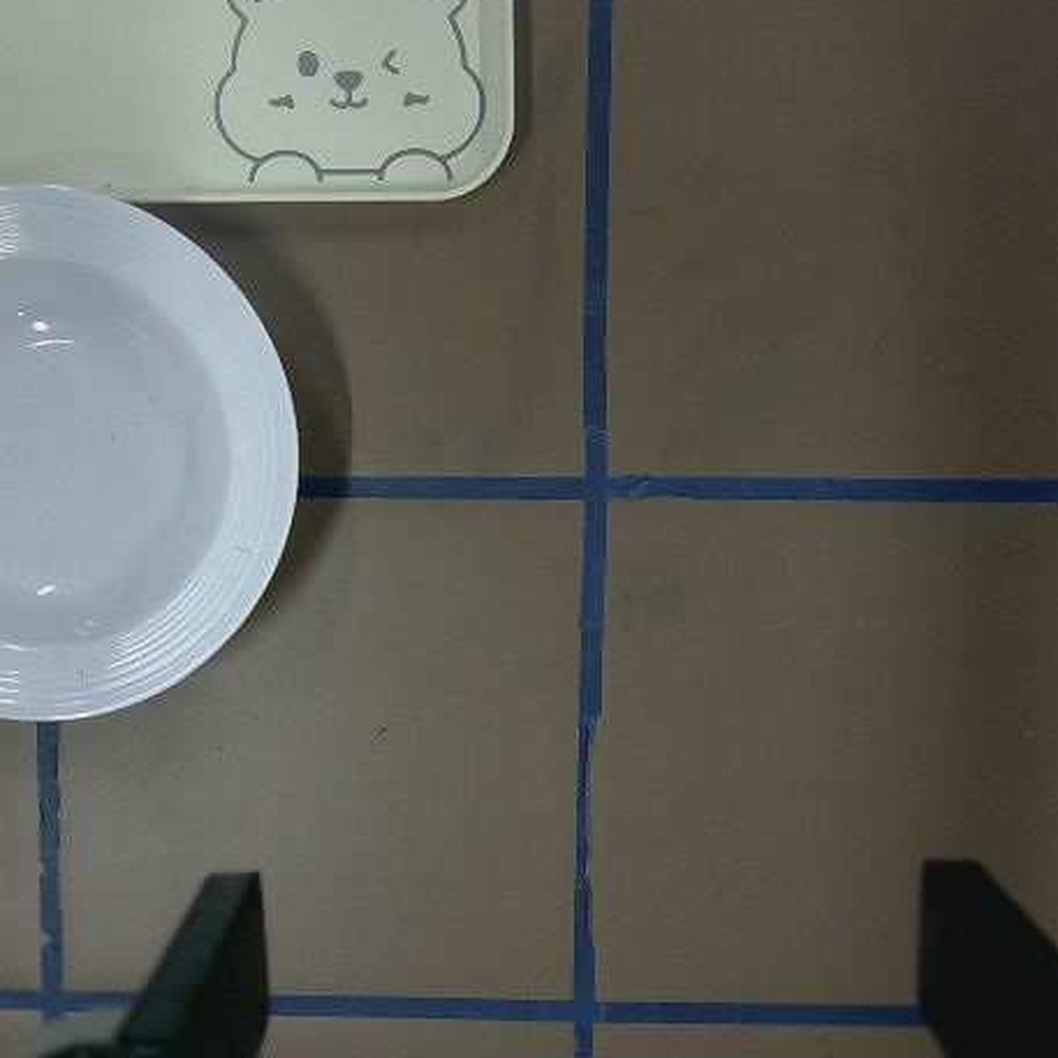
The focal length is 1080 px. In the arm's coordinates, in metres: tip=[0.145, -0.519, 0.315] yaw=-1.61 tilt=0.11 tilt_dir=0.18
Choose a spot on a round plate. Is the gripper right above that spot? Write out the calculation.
Round plate: pixel (33, 450)
Spot straight below the gripper: (552, 627)
Gap right in the image ~ -0.226 m
Gap up in the image ~ 0.084 m
Image right, in the arm's axes = (cos(yaw), sin(yaw)) = (cos(-1.61), sin(-1.61)) = (-0.039, -0.999)
Image up, in the arm's axes = (-sin(yaw), cos(yaw)) = (0.999, -0.039)
Move = gap right * image right + gap up * image up = -0.226 * (-0.039, -0.999) + 0.084 * (0.999, -0.039) = (0.093, 0.222) m
Goal = tip + move = (0.145, -0.519) + (0.093, 0.222) = (0.238, -0.297) m
Length of the move = sqrt(0.093**2 + 0.222**2) = 0.241 m
Lined up (within 0.02 m)? 0.241 >= 0.02, so no
